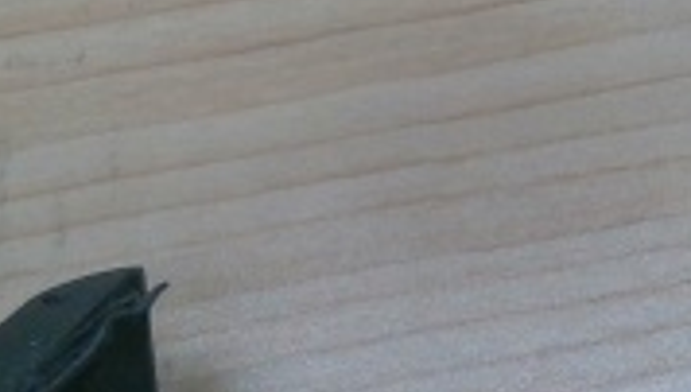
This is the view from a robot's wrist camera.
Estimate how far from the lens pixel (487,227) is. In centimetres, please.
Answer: That's 12.0 centimetres.
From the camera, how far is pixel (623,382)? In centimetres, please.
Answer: Depth: 10.6 centimetres.
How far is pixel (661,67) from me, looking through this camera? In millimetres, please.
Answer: Roughly 132 millimetres from the viewpoint.
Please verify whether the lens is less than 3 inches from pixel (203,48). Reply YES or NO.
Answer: NO.
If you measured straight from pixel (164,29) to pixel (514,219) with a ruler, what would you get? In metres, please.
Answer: About 0.066 metres.
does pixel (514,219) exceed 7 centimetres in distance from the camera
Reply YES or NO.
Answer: YES.
